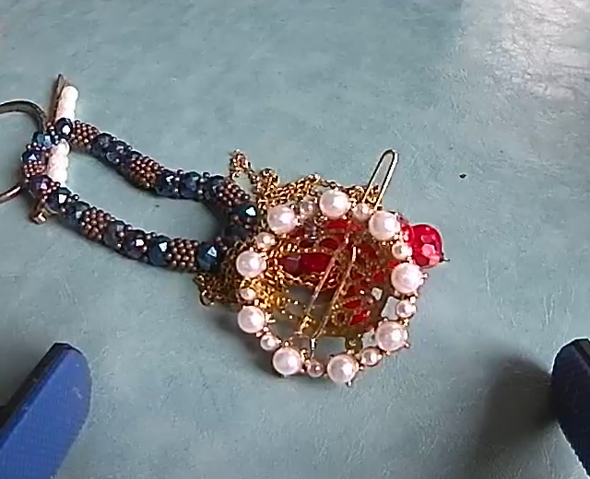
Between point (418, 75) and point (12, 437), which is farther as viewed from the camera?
point (418, 75)

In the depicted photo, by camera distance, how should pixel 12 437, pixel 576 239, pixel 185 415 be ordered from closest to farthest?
pixel 12 437 → pixel 185 415 → pixel 576 239

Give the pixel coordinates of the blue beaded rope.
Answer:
(139,199)

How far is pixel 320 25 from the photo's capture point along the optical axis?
203mm

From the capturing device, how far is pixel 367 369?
0.391 ft

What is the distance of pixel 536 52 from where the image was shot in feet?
0.622

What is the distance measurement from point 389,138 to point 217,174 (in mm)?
51

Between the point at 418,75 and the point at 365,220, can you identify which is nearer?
the point at 365,220

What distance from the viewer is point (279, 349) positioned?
118mm

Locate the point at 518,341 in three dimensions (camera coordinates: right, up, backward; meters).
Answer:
(0.050, -0.024, -0.120)

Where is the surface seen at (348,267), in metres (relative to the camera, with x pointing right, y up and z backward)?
(0.011, -0.006, -0.120)

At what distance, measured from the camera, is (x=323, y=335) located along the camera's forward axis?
12.2cm

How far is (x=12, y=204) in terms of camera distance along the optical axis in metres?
0.154

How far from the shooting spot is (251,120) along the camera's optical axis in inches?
6.70

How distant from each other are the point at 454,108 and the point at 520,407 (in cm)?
9.8

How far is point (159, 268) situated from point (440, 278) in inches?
2.69

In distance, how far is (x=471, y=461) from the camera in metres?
0.105
